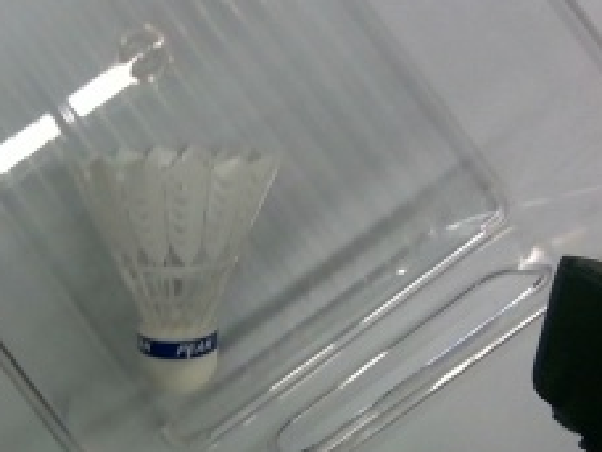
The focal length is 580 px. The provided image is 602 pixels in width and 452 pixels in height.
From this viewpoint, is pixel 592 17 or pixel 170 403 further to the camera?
pixel 592 17

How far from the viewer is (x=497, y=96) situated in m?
0.228

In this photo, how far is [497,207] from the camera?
8.86 inches

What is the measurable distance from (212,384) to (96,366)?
0.139 feet

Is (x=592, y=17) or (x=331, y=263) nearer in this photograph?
(x=331, y=263)

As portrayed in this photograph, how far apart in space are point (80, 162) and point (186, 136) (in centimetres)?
3.9

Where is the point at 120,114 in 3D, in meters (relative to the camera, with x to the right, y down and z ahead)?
(-0.066, -0.040, 0.202)

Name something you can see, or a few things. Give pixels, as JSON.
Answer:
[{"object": "clear rigid plastic tray", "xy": [571, 107]}, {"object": "blue band", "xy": [178, 350]}]

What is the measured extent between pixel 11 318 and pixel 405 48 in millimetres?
174

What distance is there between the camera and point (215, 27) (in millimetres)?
210

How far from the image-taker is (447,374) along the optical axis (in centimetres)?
21.8

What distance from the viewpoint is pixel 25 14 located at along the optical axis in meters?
0.199

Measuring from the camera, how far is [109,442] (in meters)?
0.194

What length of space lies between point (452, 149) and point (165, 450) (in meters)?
0.152

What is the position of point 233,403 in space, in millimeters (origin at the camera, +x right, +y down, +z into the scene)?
(-24, 64, 202)

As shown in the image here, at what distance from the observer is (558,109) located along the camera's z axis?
0.760 feet

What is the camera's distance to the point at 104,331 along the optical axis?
197mm
